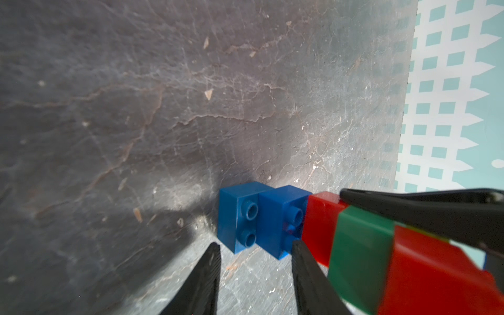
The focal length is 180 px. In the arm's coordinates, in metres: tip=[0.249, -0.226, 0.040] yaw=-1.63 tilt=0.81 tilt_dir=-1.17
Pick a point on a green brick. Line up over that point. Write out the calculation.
Green brick: pixel (360, 245)
Spot straight below the gripper: (241, 243)
Error right in the picture ≈ 0.021 m
Error up in the picture ≈ 0.016 m
Picture right, in the arm's axes = (cos(yaw), sin(yaw)) = (cos(-1.63), sin(-1.63)) = (-0.059, -0.998)
Picture up, in the arm's axes = (-sin(yaw), cos(yaw)) = (0.998, -0.059)
Move = error right × picture right + error up × picture up = 0.021 × (-0.059, -0.998) + 0.016 × (0.998, -0.059) = (0.015, -0.022) m
New position = tip + move = (0.249, -0.226) + (0.015, -0.022) = (0.264, -0.248) m
Distance to move = √(0.015² + (-0.022)²) = 0.027 m
Lined up to begin with (within 0.02 m)? 0.027 ≥ 0.02, so no
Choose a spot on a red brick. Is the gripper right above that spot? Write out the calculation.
Red brick: pixel (321, 226)
Spot straight below the gripper: (241, 243)
Error right in the picture ≈ 0.028 m
Error up in the picture ≈ 0.014 m
Picture right, in the arm's axes = (cos(yaw), sin(yaw)) = (cos(-1.63), sin(-1.63)) = (-0.059, -0.998)
Picture up, in the arm's axes = (-sin(yaw), cos(yaw)) = (0.998, -0.059)
Move = error right × picture right + error up × picture up = 0.028 × (-0.059, -0.998) + 0.014 × (0.998, -0.059) = (0.012, -0.029) m
New position = tip + move = (0.249, -0.226) + (0.012, -0.029) = (0.261, -0.255) m
Distance to move = √(0.012² + (-0.029)²) = 0.031 m
Lined up (within 0.02 m)? 0.031 ≥ 0.02, so no
